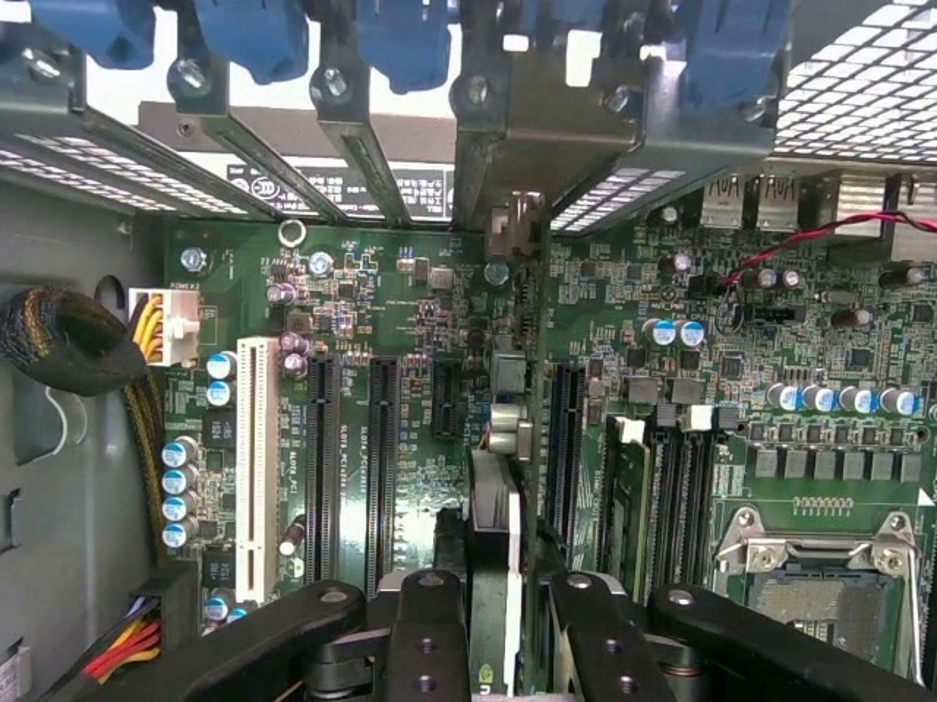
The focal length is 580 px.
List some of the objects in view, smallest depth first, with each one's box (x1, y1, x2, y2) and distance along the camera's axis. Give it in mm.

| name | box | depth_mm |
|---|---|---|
| blue plastic clip | [195, 0, 309, 85] | 71 |
| blue plastic clip | [676, 0, 791, 111] | 72 |
| blue plastic clip | [31, 0, 155, 70] | 72 |
| blue plastic clip | [356, 0, 451, 94] | 74 |
| black sleeved cable | [0, 287, 165, 563] | 132 |
| red wire | [85, 633, 160, 679] | 155 |
| white power connector | [129, 288, 201, 367] | 174 |
| black power connector | [130, 560, 201, 654] | 182 |
| white PCI slot | [234, 336, 278, 604] | 183 |
| black PCIe slot | [546, 364, 586, 559] | 191 |
| black PCIe slot | [432, 361, 461, 440] | 192 |
| black PCIe slot | [365, 358, 398, 597] | 196 |
| black PCIe slot | [650, 430, 685, 586] | 196 |
| black PCIe slot | [305, 357, 338, 582] | 197 |
| green motherboard | [165, 222, 937, 676] | 198 |
| black PCIe slot | [679, 431, 716, 586] | 203 |

